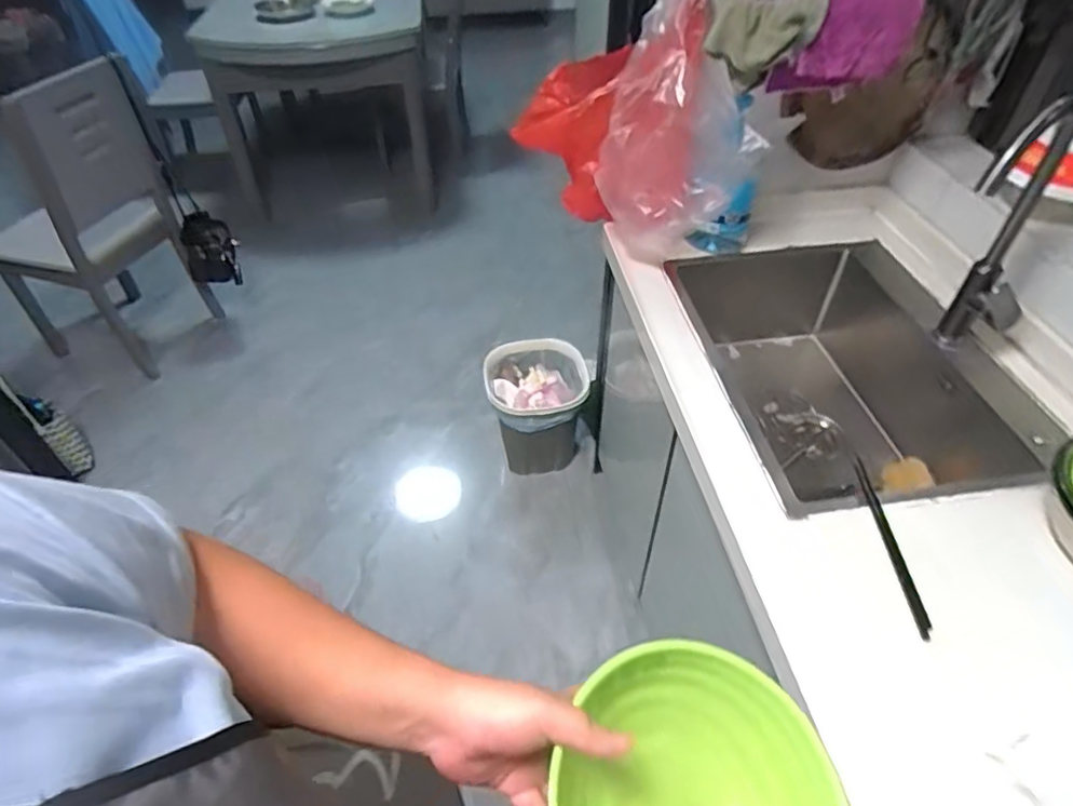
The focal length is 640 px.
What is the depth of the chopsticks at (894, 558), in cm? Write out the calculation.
Opposite edges: (854, 455), (929, 638)
Physical size: about 23.9 cm
Size in pixels = sqrt((929 - 854)^2 + (638 - 455)^2) = 198 px
Depth = focal length * physical size / size in pixels = 640 * 23.9 / 198 = 77.3 cm
